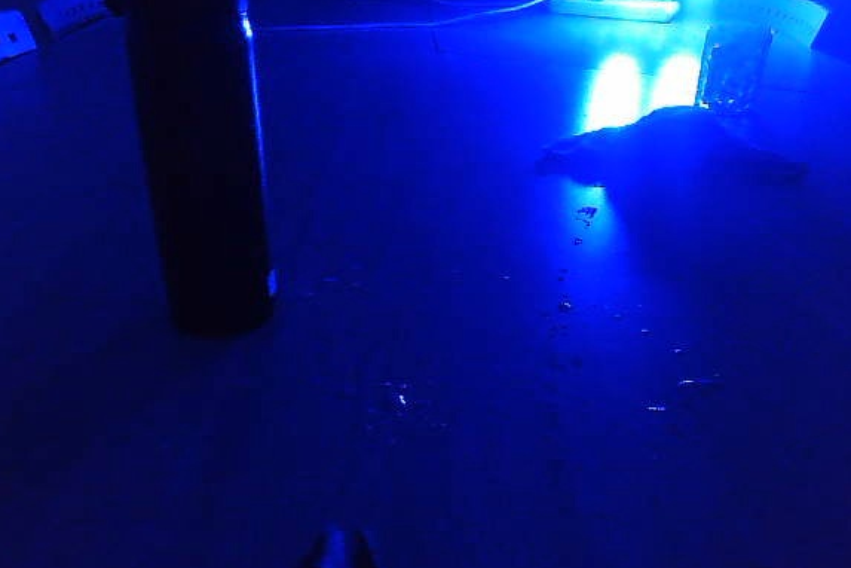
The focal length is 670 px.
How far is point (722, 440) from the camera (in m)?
0.330
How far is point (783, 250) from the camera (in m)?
0.519
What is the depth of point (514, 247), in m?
0.520
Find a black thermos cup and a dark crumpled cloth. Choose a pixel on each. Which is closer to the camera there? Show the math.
Black thermos cup: pixel (199, 147), depth ≈ 35.0 cm
Dark crumpled cloth: pixel (661, 140), depth ≈ 70.4 cm
Comparison: 35.0 < 70.4
Closer to the camera: black thermos cup
